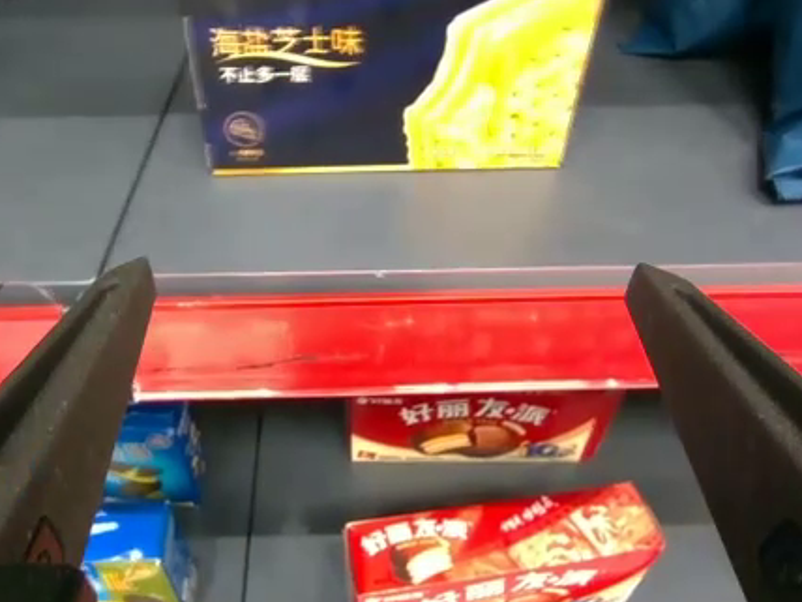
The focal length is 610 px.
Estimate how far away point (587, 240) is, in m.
0.249
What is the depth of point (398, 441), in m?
0.626
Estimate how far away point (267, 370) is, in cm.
24.3
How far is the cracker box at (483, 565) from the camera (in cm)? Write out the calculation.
True span ≈ 24.6 cm
Edge pixels: (352, 584), (664, 540)
Apparent span = √((664 − 352)² + (584 − 540)²) = 315 px
Depth = focal length × true span ÷ apparent span = 610 × 24.6 ÷ 315 = 47.6 cm
